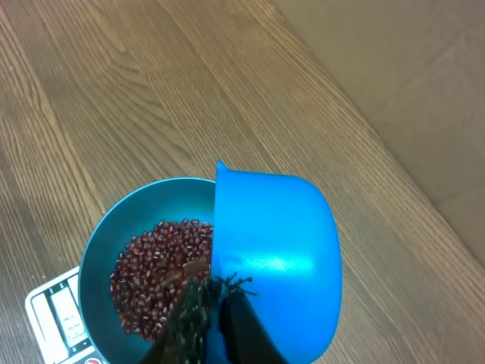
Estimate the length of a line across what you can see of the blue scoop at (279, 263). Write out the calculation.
True span ≈ 3.9 cm
Edge pixels: (212, 260), (340, 267)
Span in the image = √((340 - 212)² + (267 - 260)²) = 128 px
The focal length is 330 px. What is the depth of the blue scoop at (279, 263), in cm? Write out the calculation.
Depth = focal length · true span / span in the image = 330 · 3.9 / 128 = 10.1 cm
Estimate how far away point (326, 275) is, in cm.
9.6
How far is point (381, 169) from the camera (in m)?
0.445
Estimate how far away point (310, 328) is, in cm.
9.3
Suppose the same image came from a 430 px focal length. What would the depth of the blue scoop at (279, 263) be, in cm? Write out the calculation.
Depth = focal length · true span / span in the image = 430 · 3.9 / 128 = 13.1 cm
